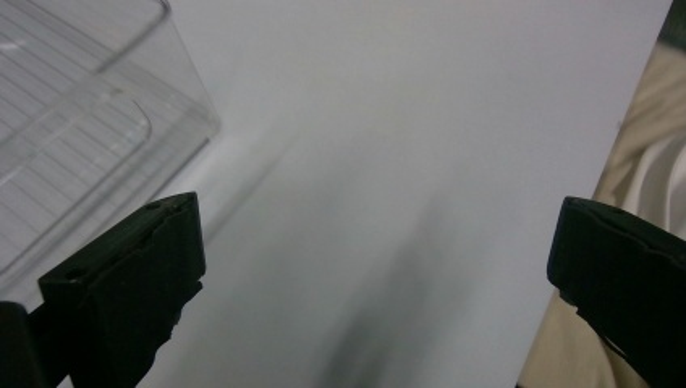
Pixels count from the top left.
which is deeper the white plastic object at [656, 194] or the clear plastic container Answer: the white plastic object
